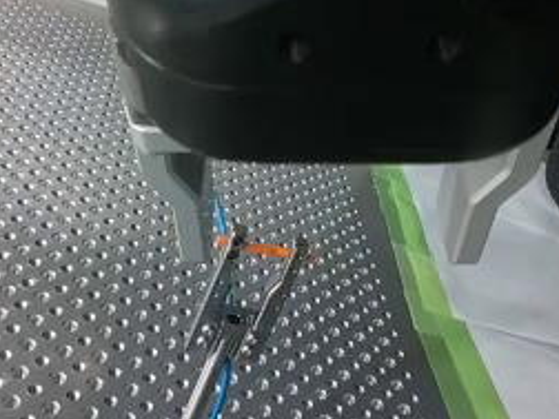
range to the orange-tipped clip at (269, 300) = 26.5 cm
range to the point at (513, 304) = 61.2 cm
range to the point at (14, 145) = 53.6 cm
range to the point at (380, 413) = 43.5 cm
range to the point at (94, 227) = 48.9 cm
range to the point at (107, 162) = 55.9 cm
